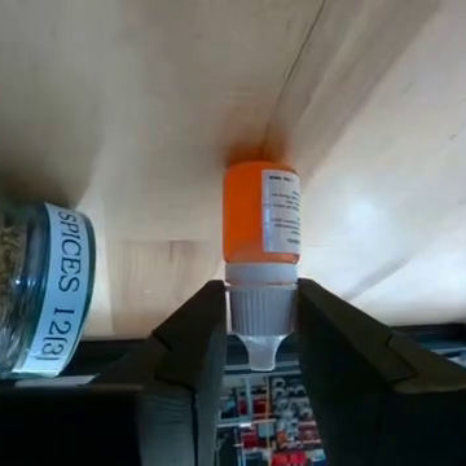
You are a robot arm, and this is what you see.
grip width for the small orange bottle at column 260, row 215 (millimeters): 16
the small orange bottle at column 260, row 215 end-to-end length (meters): 0.049
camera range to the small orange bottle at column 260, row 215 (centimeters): 9.7
